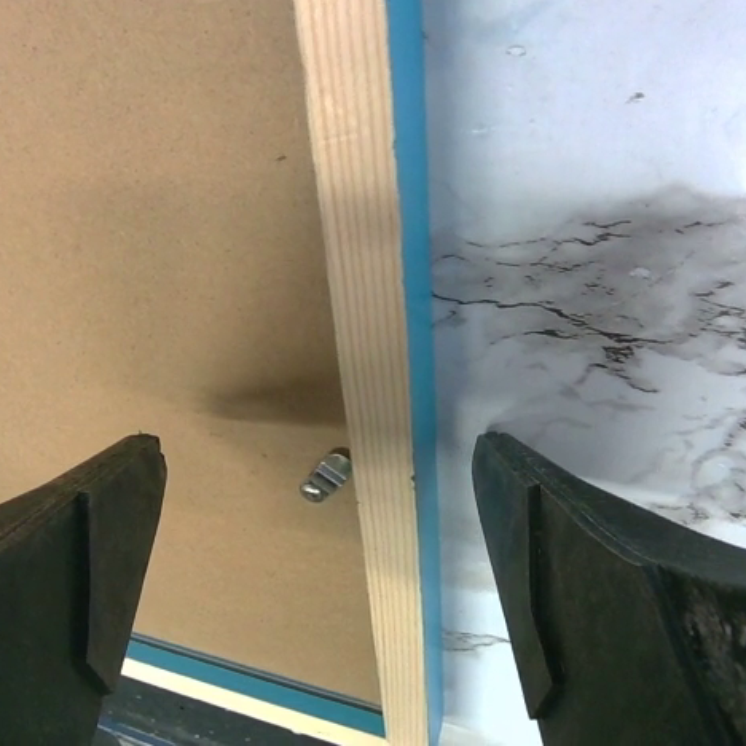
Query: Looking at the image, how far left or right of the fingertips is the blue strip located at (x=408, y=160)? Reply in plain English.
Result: 18 mm right or so.
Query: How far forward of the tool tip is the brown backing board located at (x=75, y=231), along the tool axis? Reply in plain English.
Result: About 46 mm, forward only.
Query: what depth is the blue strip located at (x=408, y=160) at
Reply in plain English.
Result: The depth is 111 mm.
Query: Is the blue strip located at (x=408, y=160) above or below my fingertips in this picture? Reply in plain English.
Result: The blue strip located at (x=408, y=160) appears above the fingertips in the picture.
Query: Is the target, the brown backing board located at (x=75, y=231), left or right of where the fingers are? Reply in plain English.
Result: The answer is left.
